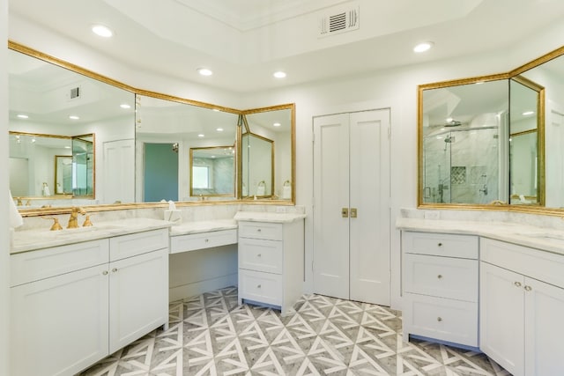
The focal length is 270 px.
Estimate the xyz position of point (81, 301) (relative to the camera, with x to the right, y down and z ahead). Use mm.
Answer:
(-1234, 700, 1674)

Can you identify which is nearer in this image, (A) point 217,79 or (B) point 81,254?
(B) point 81,254

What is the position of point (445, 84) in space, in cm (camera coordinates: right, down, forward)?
(153, -96, 254)

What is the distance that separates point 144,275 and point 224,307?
101 cm

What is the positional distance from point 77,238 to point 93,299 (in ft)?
1.39

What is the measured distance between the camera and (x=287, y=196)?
3197 millimetres

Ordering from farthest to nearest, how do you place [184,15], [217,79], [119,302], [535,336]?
[217,79]
[184,15]
[119,302]
[535,336]

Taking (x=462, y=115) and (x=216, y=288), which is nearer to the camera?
(x=462, y=115)

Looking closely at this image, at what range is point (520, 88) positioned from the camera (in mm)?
2275

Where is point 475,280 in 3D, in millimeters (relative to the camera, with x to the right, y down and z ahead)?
(1360, 651, 1912)

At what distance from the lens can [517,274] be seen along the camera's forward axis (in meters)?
1.64

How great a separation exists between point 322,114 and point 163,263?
7.15 ft

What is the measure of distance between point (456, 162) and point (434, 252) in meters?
0.99

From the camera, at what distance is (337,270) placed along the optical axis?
2969 mm

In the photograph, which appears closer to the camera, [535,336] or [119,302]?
[535,336]

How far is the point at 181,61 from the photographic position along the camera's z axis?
8.32 ft

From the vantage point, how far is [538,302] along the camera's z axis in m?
1.53

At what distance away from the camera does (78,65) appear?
2.20 meters

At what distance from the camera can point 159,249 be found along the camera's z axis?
222 centimetres

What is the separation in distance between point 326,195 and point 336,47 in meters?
1.46

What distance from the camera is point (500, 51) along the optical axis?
2.33 m

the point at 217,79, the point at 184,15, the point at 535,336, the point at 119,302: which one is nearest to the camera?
the point at 535,336

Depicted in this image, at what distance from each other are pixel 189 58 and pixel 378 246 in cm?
257
